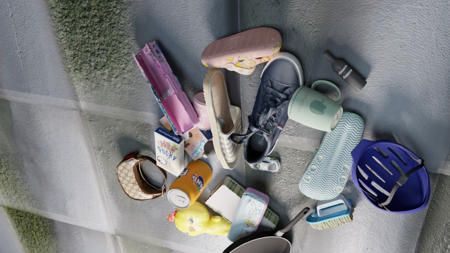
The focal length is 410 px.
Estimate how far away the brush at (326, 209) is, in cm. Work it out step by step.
Opposite edges: (305, 220), (352, 206)
True size parallel to the image plane ≈ 13.2 cm
Apparent size = √((352 − 305)² + (220 − 206)²) = 49 px
Depth = focal length × true size / apparent size = 410 × 13.2 / 49 = 110.4 cm
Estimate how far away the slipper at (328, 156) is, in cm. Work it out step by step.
Opposite edges: (358, 114), (314, 199)
True size parallel to the image plane ≈ 23.5 cm
Apparent size = √((358 − 314)² + (199 − 114)²) = 96 px
Depth = focal length × true size / apparent size = 410 × 23.5 / 96 = 100.4 cm
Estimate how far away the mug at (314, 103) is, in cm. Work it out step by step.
Opposite edges: (287, 108), (343, 108)
True size parallel to the image plane ≈ 12.5 cm
Apparent size = 343 − 287 = 56 px
Depth = focal length × true size / apparent size = 410 × 12.5 / 56 = 91.5 cm
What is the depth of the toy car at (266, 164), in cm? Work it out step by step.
Opposite edges: (248, 163), (280, 166)
True size parallel to the image plane ≈ 8.6 cm
Apparent size = √((280 − 248)² + (166 − 163)²) = 32 px
Depth = focal length × true size / apparent size = 410 × 8.6 / 32 = 110.2 cm
